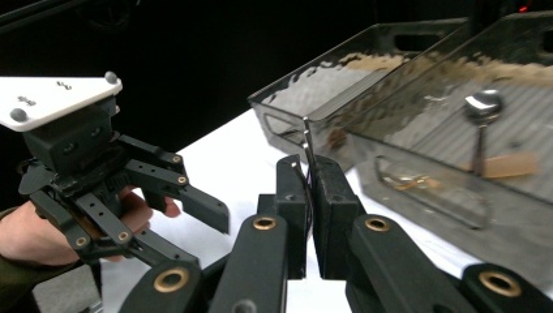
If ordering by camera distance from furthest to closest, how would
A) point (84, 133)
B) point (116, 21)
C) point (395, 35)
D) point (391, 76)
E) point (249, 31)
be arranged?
1. point (249, 31)
2. point (116, 21)
3. point (395, 35)
4. point (391, 76)
5. point (84, 133)

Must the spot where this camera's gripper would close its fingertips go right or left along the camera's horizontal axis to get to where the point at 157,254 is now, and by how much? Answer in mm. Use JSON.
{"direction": "left", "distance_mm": 79}

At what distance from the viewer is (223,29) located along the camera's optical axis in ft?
3.622

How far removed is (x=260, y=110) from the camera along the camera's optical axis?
368mm

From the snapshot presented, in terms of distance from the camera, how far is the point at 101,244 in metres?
0.174

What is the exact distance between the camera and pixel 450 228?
200mm

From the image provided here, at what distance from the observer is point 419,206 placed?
8.47 inches

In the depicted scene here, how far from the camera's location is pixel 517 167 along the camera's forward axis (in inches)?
9.15

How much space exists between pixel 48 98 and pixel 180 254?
0.124m

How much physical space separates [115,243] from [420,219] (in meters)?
0.218

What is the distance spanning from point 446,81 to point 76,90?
0.336 m

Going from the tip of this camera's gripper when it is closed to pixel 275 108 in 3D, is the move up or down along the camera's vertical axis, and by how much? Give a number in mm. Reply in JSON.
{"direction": "up", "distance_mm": 61}

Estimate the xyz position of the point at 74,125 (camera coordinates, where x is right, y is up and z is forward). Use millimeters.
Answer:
(-133, 20, 186)

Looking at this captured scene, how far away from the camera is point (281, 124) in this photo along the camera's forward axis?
1.125ft

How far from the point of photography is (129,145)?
224 mm

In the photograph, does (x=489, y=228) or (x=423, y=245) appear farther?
(x=423, y=245)

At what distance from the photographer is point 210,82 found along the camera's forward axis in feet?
3.766

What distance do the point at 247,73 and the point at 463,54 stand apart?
1.000 m

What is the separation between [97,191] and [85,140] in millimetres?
36

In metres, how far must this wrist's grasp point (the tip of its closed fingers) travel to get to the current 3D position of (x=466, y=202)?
0.128

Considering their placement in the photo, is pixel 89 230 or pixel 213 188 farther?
pixel 213 188

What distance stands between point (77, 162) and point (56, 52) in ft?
3.091

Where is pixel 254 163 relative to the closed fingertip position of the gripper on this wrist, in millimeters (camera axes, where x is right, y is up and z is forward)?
(-38, -3, 282)

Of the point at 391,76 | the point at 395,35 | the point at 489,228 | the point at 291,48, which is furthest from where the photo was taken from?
the point at 291,48

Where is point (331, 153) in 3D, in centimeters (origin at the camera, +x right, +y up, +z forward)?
(5.7, 0.3, 29.3)

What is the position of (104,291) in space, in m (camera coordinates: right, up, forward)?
(-0.180, -0.142, 0.295)

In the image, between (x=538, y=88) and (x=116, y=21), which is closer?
(x=538, y=88)
